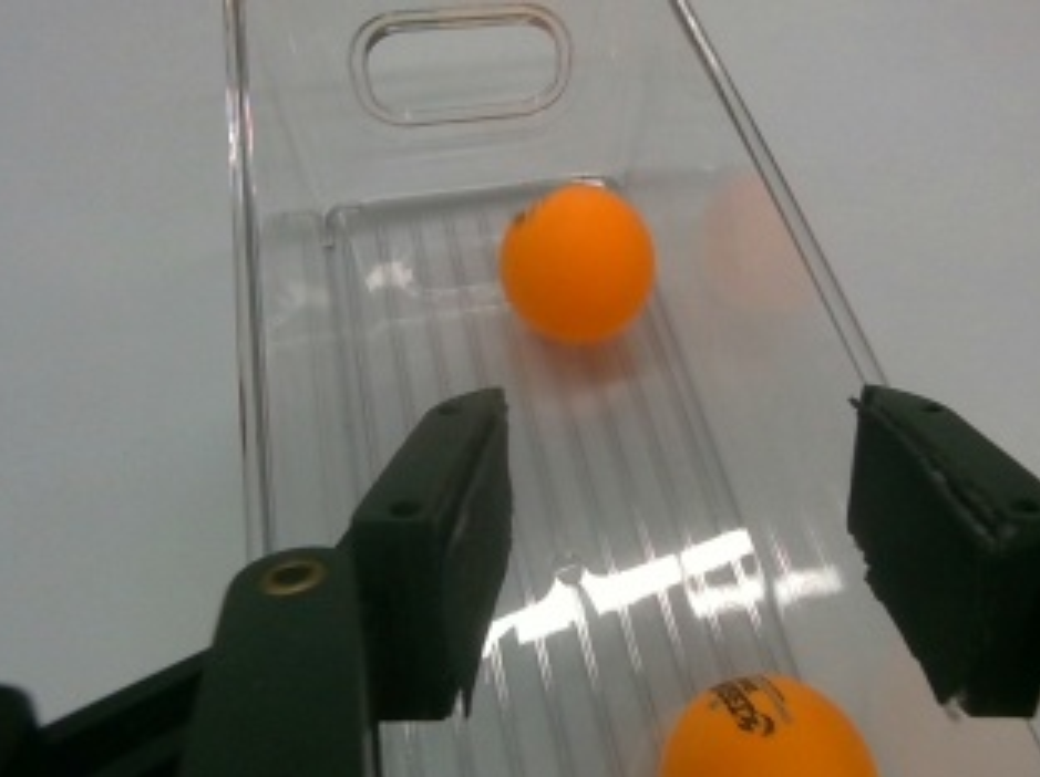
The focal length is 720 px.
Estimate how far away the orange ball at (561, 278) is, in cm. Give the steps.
Physical size ≈ 3.8 cm
Edges: (515, 309), (642, 225)
Size in pixels = sqrt((642 - 515)^2 + (309 - 225)^2) = 152 px
Distance from the camera = focal length * physical size / size in pixels = 720 * 3.8 / 152 = 18.0 cm
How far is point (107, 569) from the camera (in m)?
0.17
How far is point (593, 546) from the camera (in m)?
0.18
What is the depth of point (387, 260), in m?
0.21
